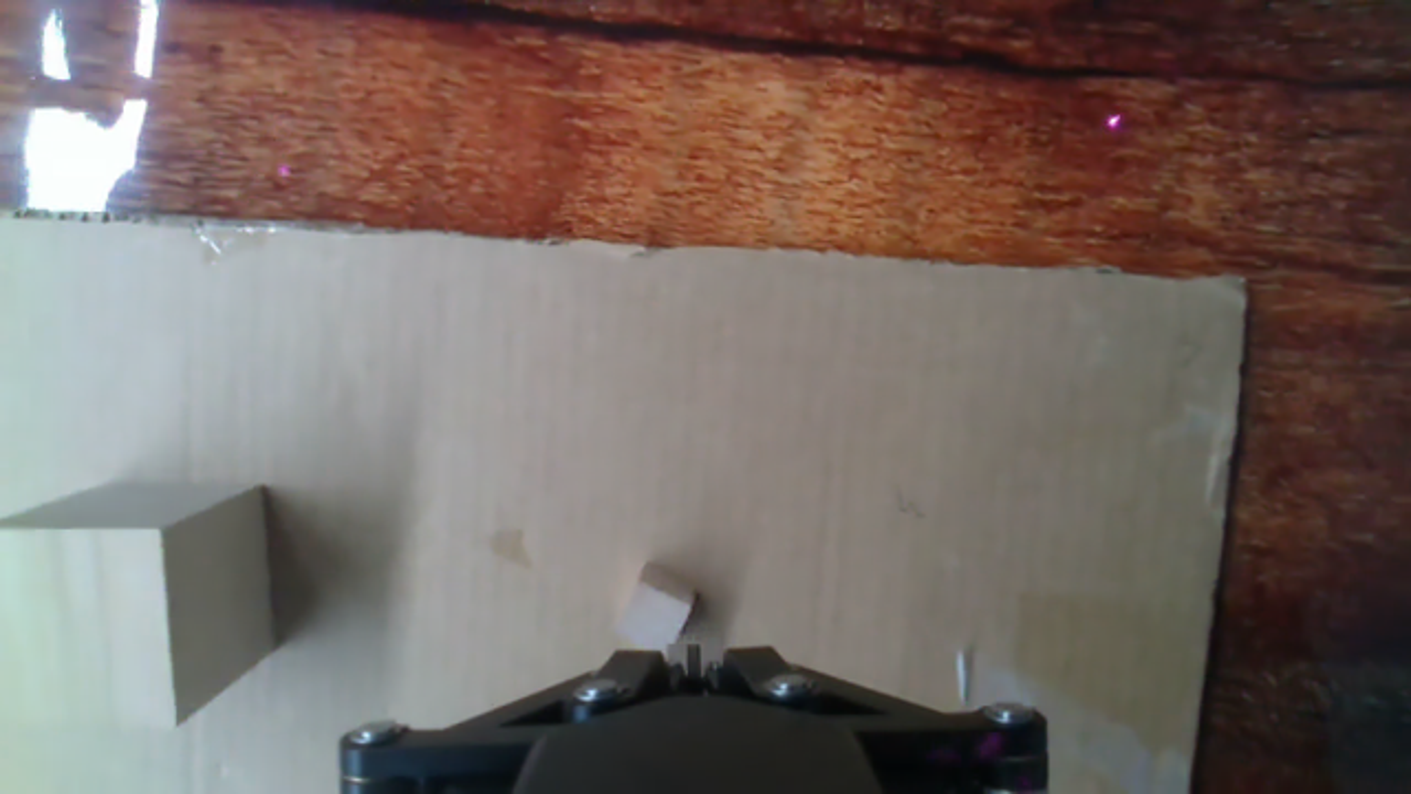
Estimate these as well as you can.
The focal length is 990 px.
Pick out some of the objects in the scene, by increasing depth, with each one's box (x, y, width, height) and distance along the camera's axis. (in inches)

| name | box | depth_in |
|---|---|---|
| small wooden cube | [0, 483, 276, 245] | 11.5 |
| small wooden cube | [617, 565, 80, 86] | 13.0 |
| cardboard sheet | [0, 221, 1243, 573] | 13.3 |

